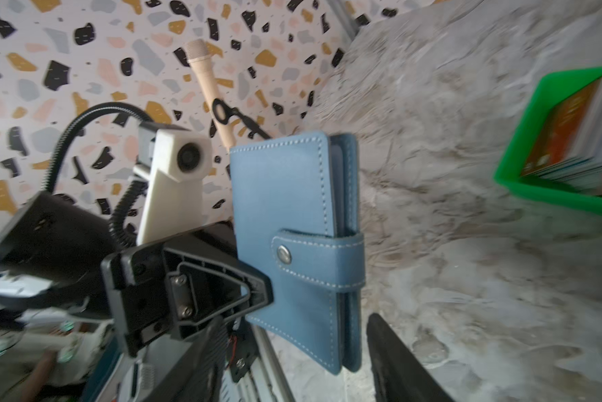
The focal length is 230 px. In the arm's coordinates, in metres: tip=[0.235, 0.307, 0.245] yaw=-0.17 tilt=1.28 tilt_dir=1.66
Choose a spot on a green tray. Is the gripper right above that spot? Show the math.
Green tray: at (559, 84)
Going straight down, the gripper lands at: (324, 335)
Gap right in the image ~ 0.206 m
Gap up in the image ~ 0.221 m
Image right, in the arm's axes = (cos(yaw), sin(yaw)) = (cos(-0.17), sin(-0.17)) = (0.986, -0.169)
Image up, in the arm's axes = (-sin(yaw), cos(yaw)) = (0.169, 0.986)
Move = gap right * image right + gap up * image up = 0.206 * (0.986, -0.169) + 0.221 * (0.169, 0.986) = (0.240, 0.183) m
Target = tip + move = (0.235, 0.307) + (0.240, 0.183) = (0.475, 0.490) m
Length of the move = sqrt(0.240**2 + 0.183**2) = 0.302 m
Lined up (within 0.02 m)? 0.302 >= 0.02, so no
